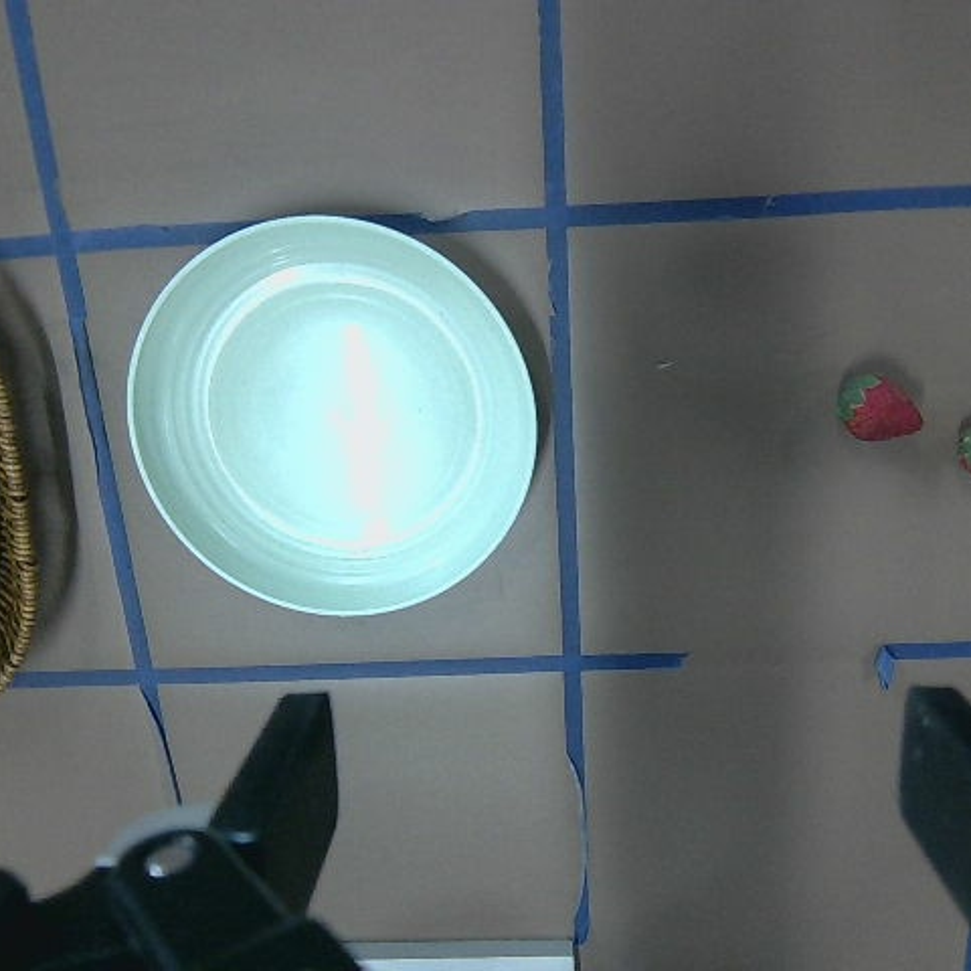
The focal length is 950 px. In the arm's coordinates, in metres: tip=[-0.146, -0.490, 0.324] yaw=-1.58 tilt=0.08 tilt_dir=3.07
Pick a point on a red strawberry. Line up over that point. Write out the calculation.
Red strawberry: pixel (876, 409)
Spot straight below the gripper: (588, 373)
Gap right in the image ≈ 0.134 m
Gap up in the image ≈ -0.014 m
Image right, in the arm's axes = (cos(yaw), sin(yaw)) = (cos(-1.58), sin(-1.58)) = (-0.009, -1.000)
Image up, in the arm's axes = (-sin(yaw), cos(yaw)) = (1.000, -0.009)
Move = gap right × image right + gap up × image up = 0.134 × (-0.009, -1.000) + (-0.014) × (1.000, -0.009) = (-0.015, -0.134) m
Target = tip + move = (-0.146, -0.490) + (-0.015, -0.134) = (-0.161, -0.624) m
Length of the move = √((-0.015)² + (-0.134)²) = 0.135 m
Lined up before moving (within 0.02 m)? 0.135 ≥ 0.02, so no
